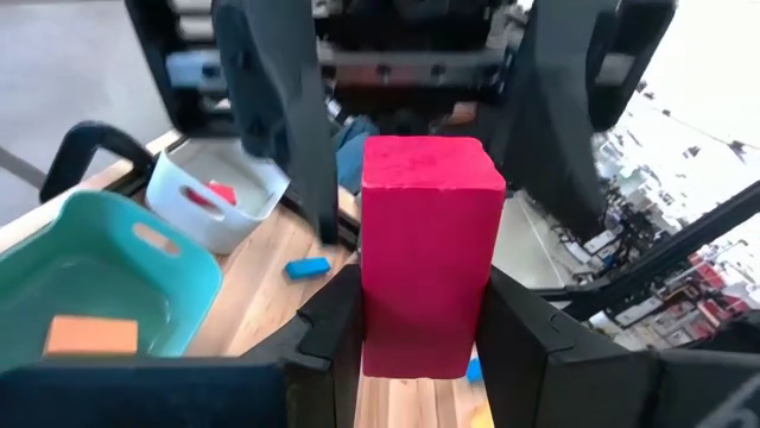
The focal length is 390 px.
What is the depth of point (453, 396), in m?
0.61
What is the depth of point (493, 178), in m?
0.08
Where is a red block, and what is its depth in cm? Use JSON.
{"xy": [424, 257], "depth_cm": 8.5}
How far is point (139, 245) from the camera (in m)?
0.37
